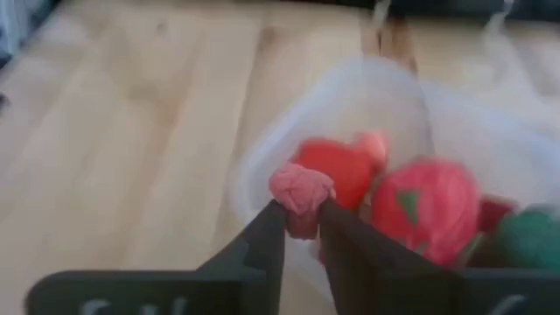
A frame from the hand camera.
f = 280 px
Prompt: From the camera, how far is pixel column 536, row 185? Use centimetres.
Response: 18.6 centimetres

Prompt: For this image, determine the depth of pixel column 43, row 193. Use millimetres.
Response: 176 millimetres

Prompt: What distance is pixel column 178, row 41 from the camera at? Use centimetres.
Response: 25.8 centimetres

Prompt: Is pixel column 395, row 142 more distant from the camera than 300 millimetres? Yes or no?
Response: no

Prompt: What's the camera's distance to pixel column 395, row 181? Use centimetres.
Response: 13.1 centimetres

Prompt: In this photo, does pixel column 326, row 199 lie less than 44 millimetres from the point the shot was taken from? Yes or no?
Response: no

